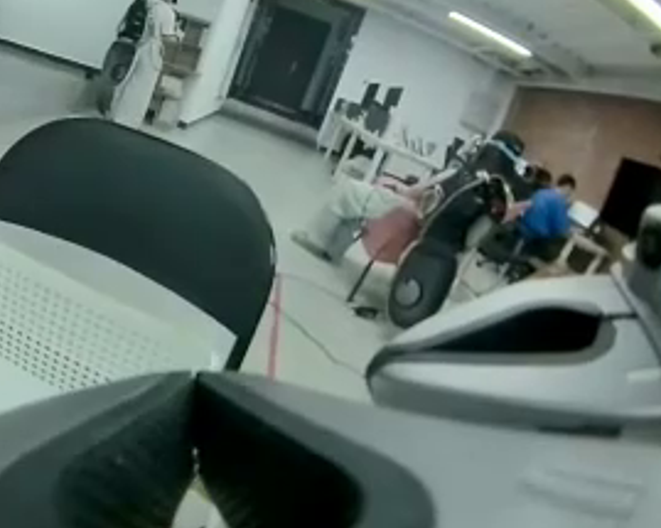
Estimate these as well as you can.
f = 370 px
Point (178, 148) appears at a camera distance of 0.452 m.
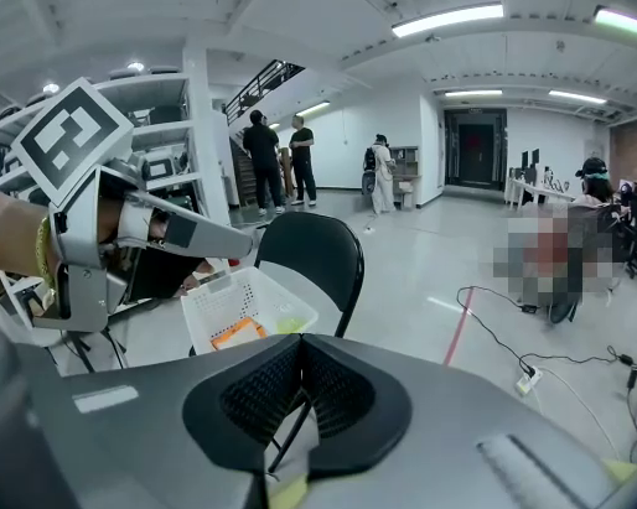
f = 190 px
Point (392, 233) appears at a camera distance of 2.542 m.
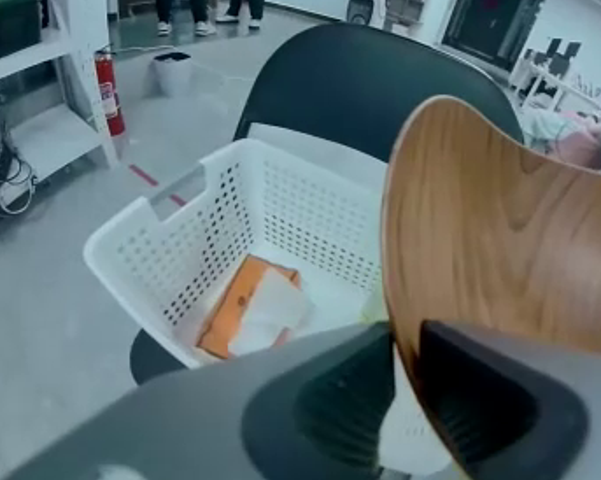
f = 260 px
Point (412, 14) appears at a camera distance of 2.581 m.
